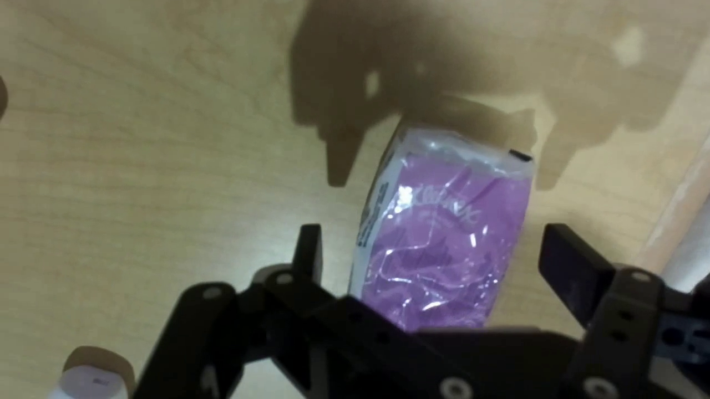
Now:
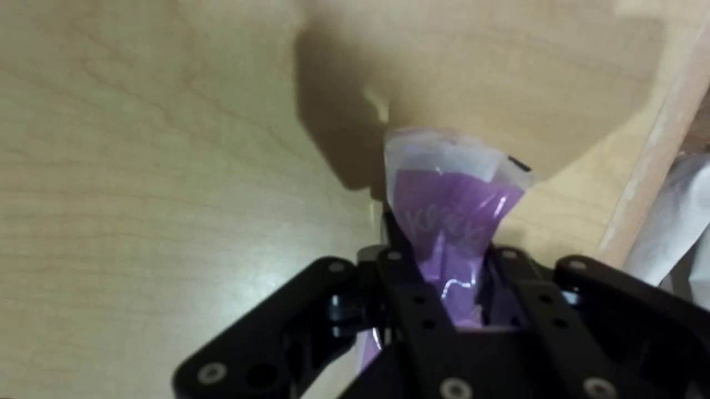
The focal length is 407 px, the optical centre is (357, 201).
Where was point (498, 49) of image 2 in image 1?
[564, 56]
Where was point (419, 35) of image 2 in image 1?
[491, 41]
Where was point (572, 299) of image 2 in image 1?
on the gripper
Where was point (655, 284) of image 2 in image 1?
[696, 283]
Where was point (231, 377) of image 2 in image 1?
on the gripper
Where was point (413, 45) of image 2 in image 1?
[484, 50]
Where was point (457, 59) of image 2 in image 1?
[524, 63]
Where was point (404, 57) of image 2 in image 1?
[475, 60]
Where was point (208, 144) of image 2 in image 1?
[292, 134]
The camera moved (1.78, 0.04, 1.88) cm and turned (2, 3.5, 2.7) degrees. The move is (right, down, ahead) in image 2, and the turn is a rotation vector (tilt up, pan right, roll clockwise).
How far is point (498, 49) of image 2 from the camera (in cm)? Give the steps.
In image 1: (564, 56)
Lens distortion: small
With the camera's turn undone = (564, 56) rotated by (-2, -3.5, -2.7) degrees = (525, 67)
Parallax in x = 525 - 498 = 27 px
Pixels from centre = 525 - 357 = 168 px
Depth = (focal length * move right - pixels from centre * move ahead) / parallax = (407 * 1.78 - 168 * 1.88) / 27 = (724.46 - 315.84) / 27 = 408.62 / 27 = 15.1 cm
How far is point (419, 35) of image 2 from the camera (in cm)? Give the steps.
In image 1: (491, 41)
Lens distortion: small
With the camera's turn undone = (491, 41) rotated by (-2, -3.5, -2.7) degrees = (455, 54)
Parallax in x = 455 - 419 = 36 px
Pixels from centre = 455 - 357 = 98 px
Depth = (focal length * move right - pixels from centre * move ahead) / parallax = (407 * 1.78 - 98 * 1.88) / 36 = (724.46 - 184.24) / 36 = 540.22 / 36 = 15.0 cm
